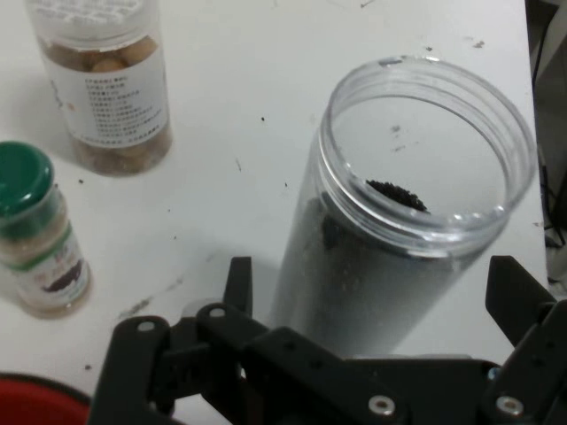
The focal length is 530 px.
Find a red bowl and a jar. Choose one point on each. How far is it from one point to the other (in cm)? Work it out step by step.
Red bowl: at (32, 400), depth ≈ 21.3 cm
Jar: at (101, 46), depth ≈ 25.9 cm
Offset across the image ≈ 15.4 cm
Depth offset = 25.9 − 21.3 = 4.6 cm
Total distance = √(offset across the image² + depth offset²) = √(15.4² + 4.6²) = 16.1 cm
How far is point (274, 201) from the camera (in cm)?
34.8
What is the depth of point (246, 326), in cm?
13.2
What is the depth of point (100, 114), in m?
0.294
